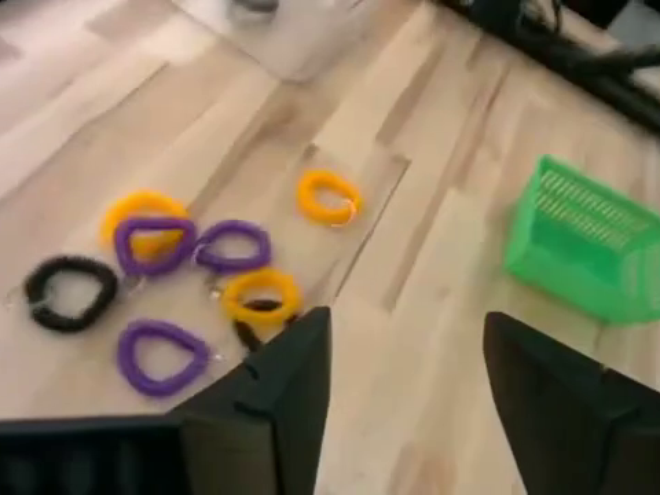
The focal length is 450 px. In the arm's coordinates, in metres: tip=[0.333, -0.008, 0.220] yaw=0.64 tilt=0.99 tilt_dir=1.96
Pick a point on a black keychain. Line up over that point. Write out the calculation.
Black keychain: at (57, 266)
Going straight down, the gripper lands at: (270, 461)
Offset right in the picture: about -0.151 m
Offset up in the picture: about 0.102 m
Picture right, in the arm's axes = (cos(yaw), sin(yaw)) = (cos(0.64), sin(0.64)) = (0.802, 0.597)
Picture up, in the arm's axes = (-sin(yaw), cos(yaw)) = (-0.597, 0.802)
Move = offset right * picture right + offset up * picture up = -0.151 * (0.802, 0.597) + 0.102 * (-0.597, 0.802) = (-0.182, -0.008) m
Goal = tip + move = (0.333, -0.008) + (-0.182, -0.008) = (0.151, -0.016) m
Distance to move = sqrt((-0.182)^2 + (-0.008)^2) = 0.182 m
Lined up to begin with (within 0.02 m)? 0.182 >= 0.02, so no
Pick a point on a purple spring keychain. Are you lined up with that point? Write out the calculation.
Purple spring keychain: at (145, 329)
Going straight down, the gripper lands at: (270, 461)
Offset right in the picture: about -0.090 m
Offset up in the picture: about 0.070 m
Picture right, in the arm's axes = (cos(yaw), sin(yaw)) = (cos(0.64), sin(0.64)) = (0.802, 0.597)
Picture up, in the arm's axes = (-sin(yaw), cos(yaw)) = (-0.597, 0.802)
Move = offset right * picture right + offset up * picture up = -0.090 * (0.802, 0.597) + 0.070 * (-0.597, 0.802) = (-0.114, 0.002) m
Goal = tip + move = (0.333, -0.008) + (-0.114, 0.002) = (0.219, -0.006) m
Distance to move = sqrt((-0.114)^2 + 0.002^2) = 0.114 m
Lined up (within 0.02 m)? 0.114 >= 0.02, so no
